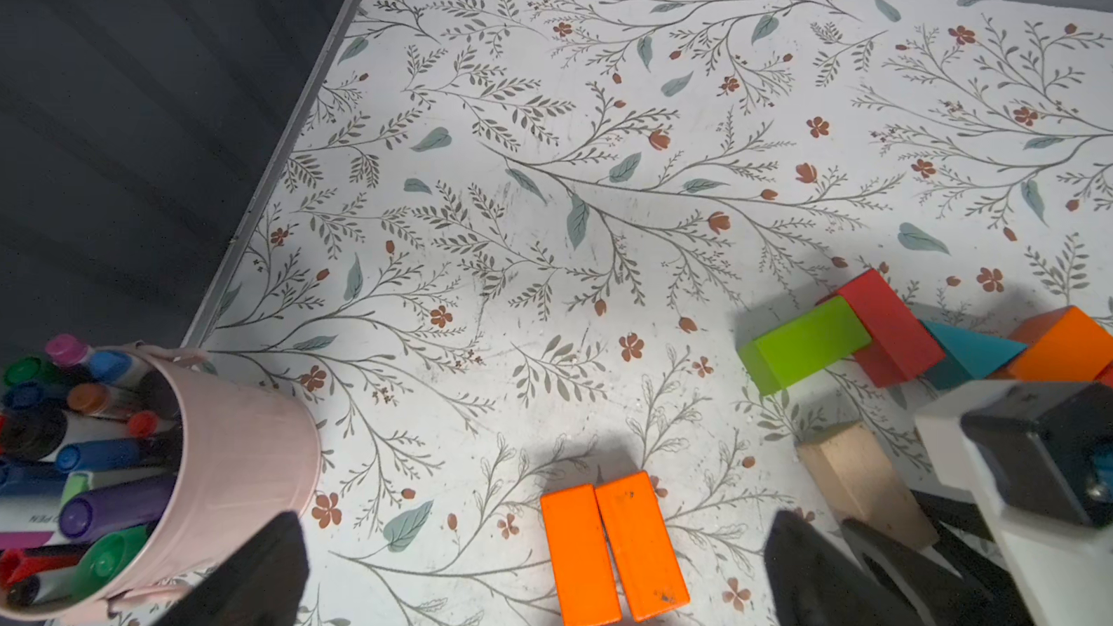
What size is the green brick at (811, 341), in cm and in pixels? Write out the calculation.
Physical size ≈ 6.7 cm
Edges: (750, 375), (857, 317)
Size in pixels = sqrt((857 - 750)^2 + (375 - 317)^2) = 122 px
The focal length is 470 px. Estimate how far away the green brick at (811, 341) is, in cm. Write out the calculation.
Depth = focal length * physical size / size in pixels = 470 * 6.7 / 122 = 25.8 cm
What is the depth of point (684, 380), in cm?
29.4
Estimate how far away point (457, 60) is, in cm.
39.3
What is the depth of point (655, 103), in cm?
36.6
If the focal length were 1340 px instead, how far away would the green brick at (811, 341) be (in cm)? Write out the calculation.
Depth = focal length * physical size / size in pixels = 1340 * 6.7 / 122 = 73.6 cm
